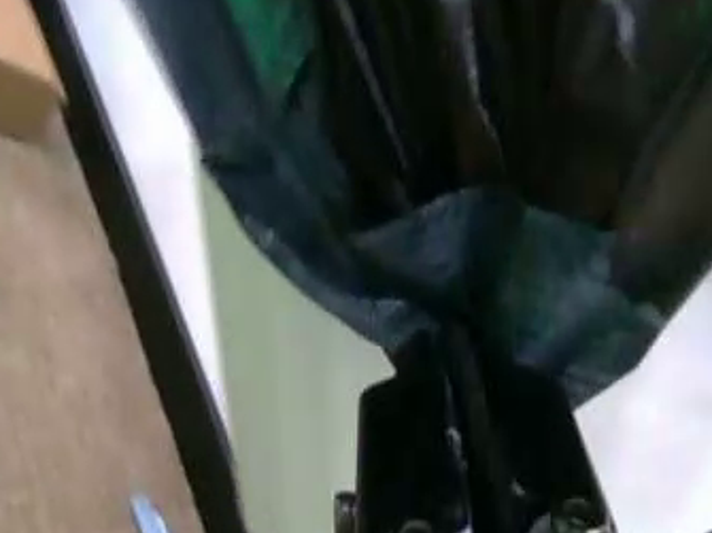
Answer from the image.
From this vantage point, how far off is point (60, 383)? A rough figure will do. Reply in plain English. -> Point (60, 383) sits 56 cm from the camera.
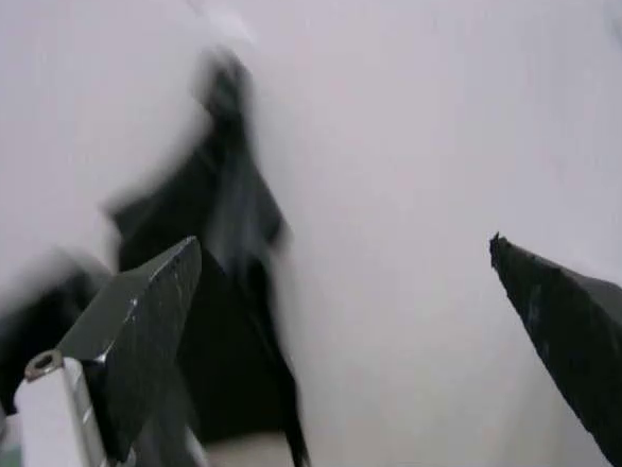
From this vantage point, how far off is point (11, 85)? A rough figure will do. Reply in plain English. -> Point (11, 85) sits 42 cm from the camera.
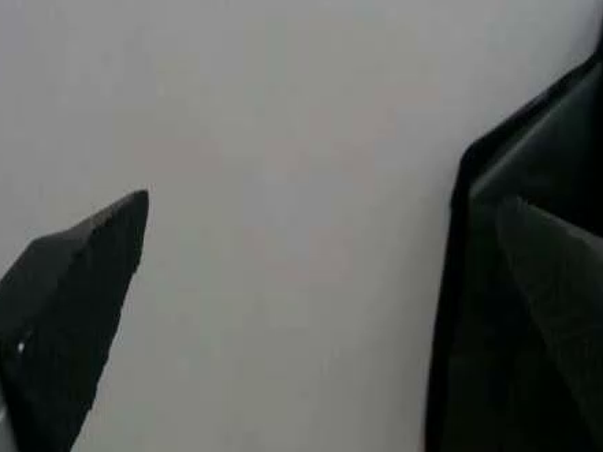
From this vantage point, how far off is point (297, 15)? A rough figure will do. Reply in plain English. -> Point (297, 15) sits 46 cm from the camera.
